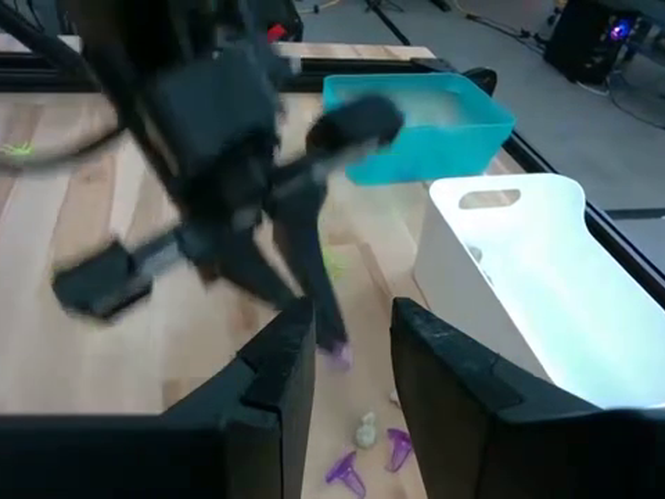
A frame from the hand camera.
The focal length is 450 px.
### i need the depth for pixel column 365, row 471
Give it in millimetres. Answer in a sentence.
It's roughly 259 mm from the lens.

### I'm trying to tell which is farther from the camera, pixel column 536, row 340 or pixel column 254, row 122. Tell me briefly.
Probably pixel column 536, row 340.

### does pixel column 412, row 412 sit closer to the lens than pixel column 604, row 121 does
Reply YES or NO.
YES

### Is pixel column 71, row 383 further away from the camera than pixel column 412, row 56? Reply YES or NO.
NO

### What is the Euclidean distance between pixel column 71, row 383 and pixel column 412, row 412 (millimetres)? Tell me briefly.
Around 257 mm.

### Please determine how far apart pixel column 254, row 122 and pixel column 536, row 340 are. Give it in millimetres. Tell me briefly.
Roughly 277 mm.

